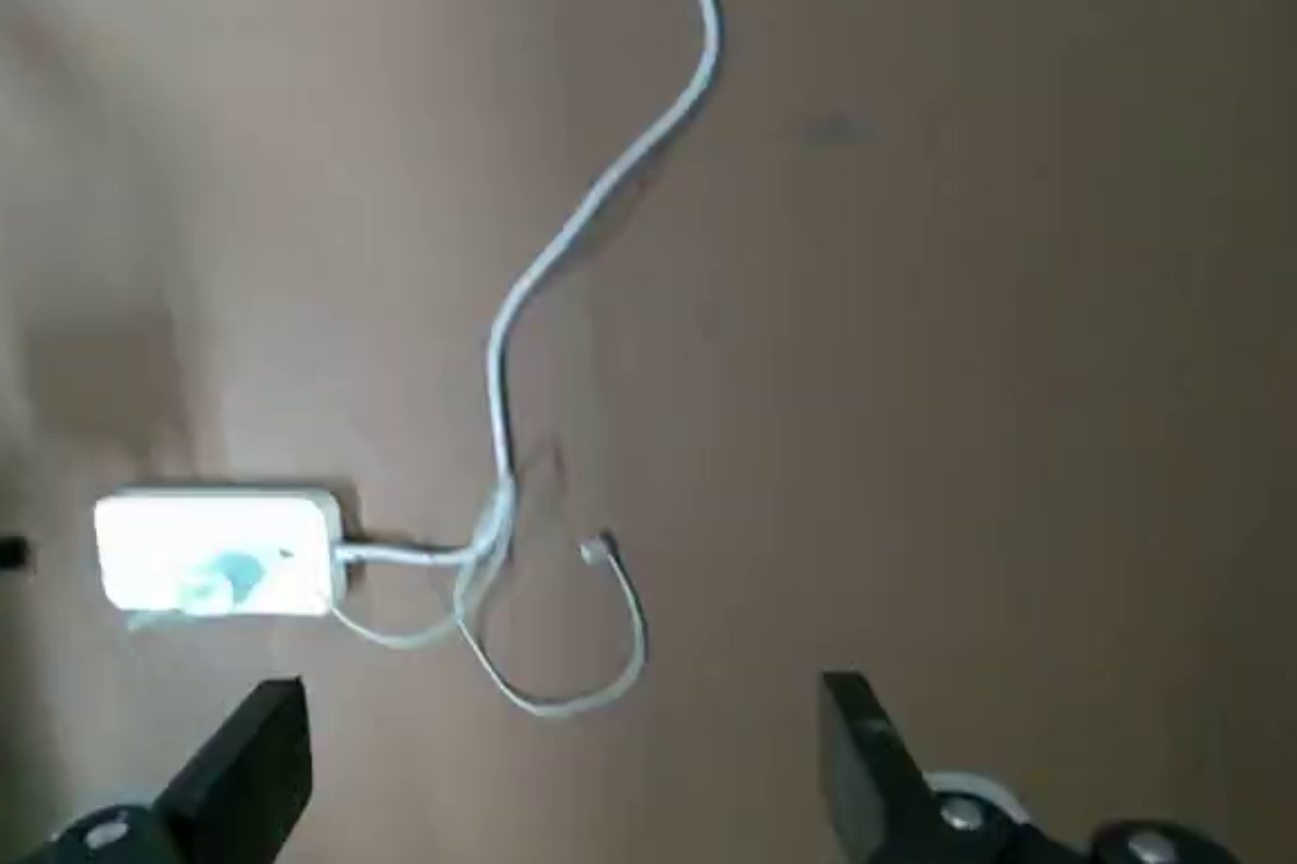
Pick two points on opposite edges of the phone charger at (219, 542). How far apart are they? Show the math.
Real span ≈ 9.7 cm
Edges: (219, 488), (219, 616)
Apparent span = 616 - 488 = 128 px
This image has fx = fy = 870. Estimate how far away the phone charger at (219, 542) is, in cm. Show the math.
Distance = focal length × real span / apparent span = 870 × 9.7 / 128 = 65.9 cm
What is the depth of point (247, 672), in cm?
68.5
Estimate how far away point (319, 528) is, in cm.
62.8
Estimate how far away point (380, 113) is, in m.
0.60
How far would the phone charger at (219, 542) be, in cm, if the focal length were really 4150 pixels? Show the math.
Distance = focal length × real span / apparent span = 4150 × 9.7 / 128 = 314.5 cm
